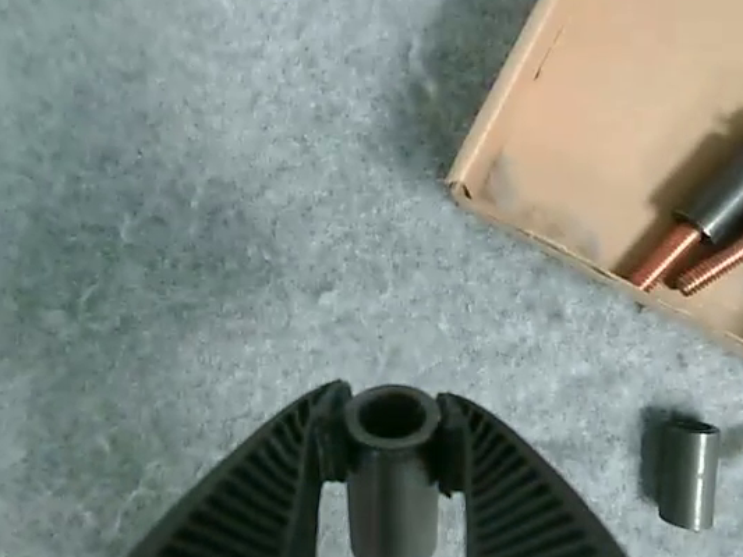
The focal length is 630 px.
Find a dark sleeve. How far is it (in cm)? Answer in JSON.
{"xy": [391, 497], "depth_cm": 11.2}
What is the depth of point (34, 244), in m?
0.25
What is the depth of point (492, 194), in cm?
23.0
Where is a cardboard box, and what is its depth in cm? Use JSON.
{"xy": [510, 106], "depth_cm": 19.9}
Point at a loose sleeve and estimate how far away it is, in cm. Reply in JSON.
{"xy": [689, 472], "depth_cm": 21.4}
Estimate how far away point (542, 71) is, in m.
0.23
